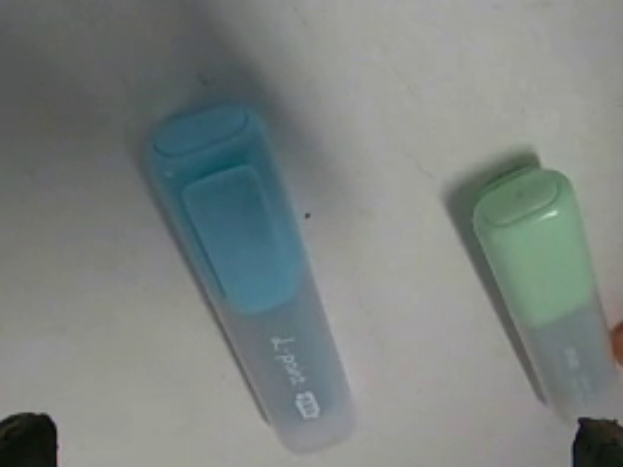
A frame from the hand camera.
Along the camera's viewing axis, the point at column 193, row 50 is 17.4 cm out.
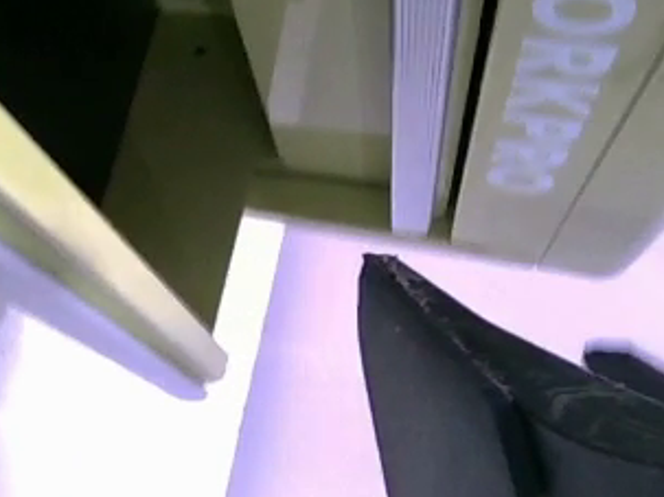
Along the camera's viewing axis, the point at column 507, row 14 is 16.5 cm out.
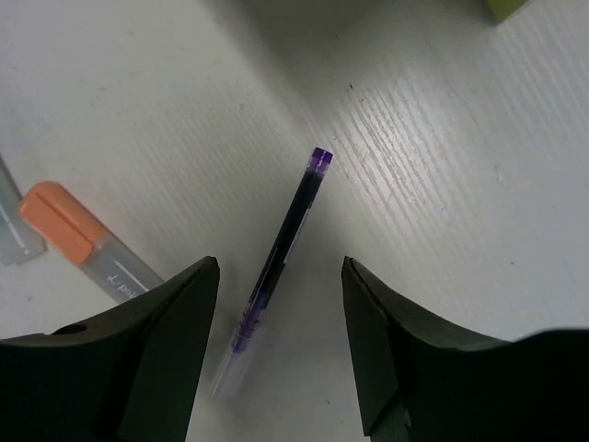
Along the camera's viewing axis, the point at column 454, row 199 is 17.5 cm out.
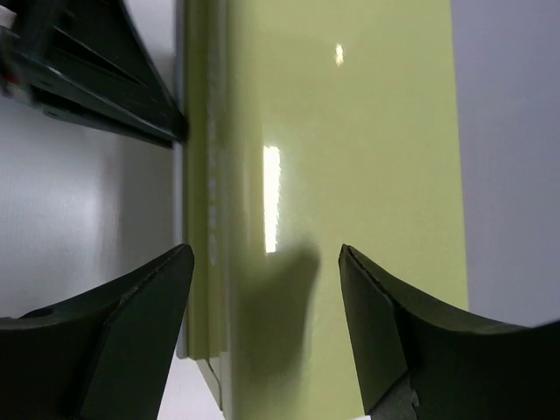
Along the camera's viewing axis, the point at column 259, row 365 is 15.2 cm out.
